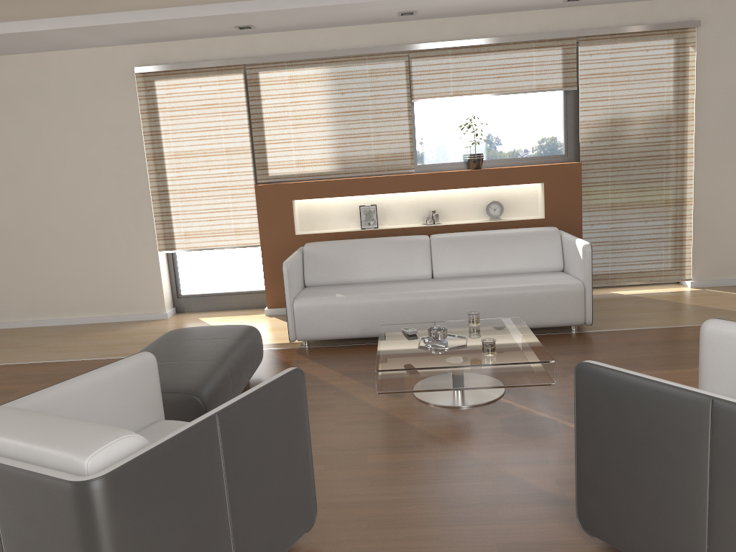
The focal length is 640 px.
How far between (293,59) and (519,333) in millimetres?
3301

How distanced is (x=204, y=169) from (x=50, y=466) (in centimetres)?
451

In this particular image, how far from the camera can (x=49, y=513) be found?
5.07ft

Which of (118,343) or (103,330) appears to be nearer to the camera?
(118,343)

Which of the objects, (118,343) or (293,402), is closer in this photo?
(293,402)

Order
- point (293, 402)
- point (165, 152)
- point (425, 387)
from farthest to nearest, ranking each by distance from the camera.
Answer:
point (165, 152) > point (425, 387) > point (293, 402)

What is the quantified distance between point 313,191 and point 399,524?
12.4 feet

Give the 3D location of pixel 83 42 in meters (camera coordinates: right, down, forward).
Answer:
(-2.42, -1.99, 5.42)

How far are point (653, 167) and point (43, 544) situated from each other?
18.0 ft

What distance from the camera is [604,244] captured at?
18.9ft

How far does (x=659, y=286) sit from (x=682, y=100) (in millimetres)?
1672

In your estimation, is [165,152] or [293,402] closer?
[293,402]

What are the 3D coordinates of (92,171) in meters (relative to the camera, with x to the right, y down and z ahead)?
(-2.54, -0.97, 5.88)

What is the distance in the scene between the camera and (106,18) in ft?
15.9

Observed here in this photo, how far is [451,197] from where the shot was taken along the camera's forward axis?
593cm

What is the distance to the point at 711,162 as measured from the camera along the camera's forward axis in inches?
221

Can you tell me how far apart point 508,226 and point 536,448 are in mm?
3086

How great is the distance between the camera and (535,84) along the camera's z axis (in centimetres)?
555

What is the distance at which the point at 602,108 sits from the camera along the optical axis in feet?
18.2

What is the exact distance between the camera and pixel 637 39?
17.9 ft

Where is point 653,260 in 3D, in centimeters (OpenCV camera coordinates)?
(259, -14, 578)

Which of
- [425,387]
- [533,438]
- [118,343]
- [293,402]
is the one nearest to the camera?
[293,402]

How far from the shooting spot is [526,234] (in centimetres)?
517
